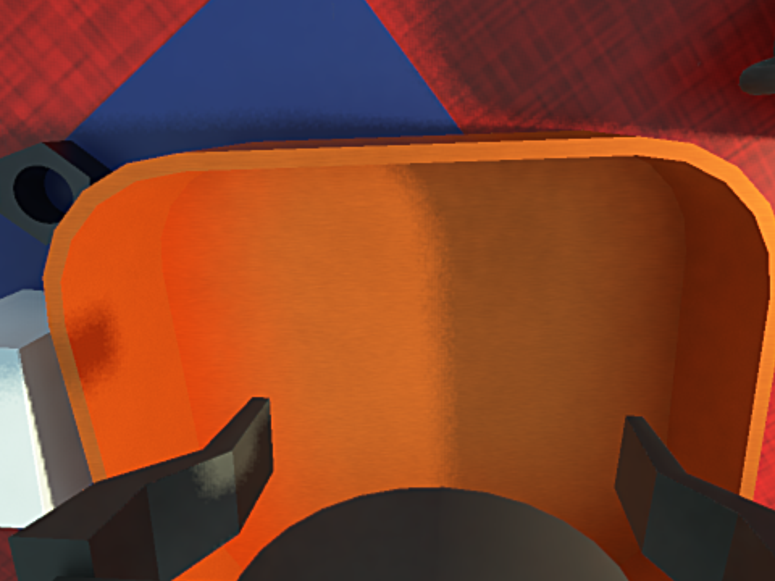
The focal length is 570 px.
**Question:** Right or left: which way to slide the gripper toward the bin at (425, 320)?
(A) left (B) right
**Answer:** (A)

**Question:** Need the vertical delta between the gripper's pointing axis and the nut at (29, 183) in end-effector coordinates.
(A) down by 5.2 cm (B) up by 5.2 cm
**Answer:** (B)

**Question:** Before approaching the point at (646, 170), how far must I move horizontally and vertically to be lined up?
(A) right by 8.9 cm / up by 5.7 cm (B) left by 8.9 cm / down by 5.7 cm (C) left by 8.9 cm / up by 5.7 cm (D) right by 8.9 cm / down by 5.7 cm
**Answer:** (A)

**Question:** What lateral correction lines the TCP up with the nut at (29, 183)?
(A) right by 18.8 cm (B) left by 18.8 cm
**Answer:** (B)

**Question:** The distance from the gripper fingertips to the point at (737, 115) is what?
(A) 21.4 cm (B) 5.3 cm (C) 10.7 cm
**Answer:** (A)

